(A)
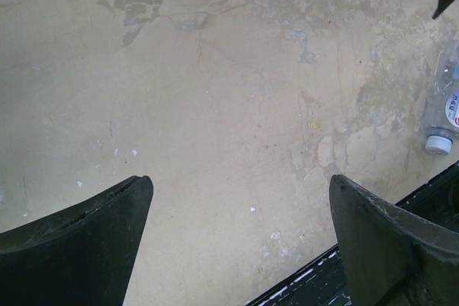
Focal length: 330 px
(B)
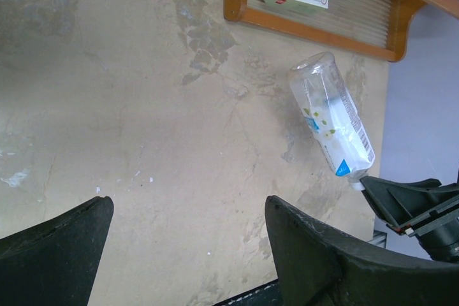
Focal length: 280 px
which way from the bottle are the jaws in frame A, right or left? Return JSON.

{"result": "left"}

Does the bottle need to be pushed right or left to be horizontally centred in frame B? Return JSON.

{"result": "left"}

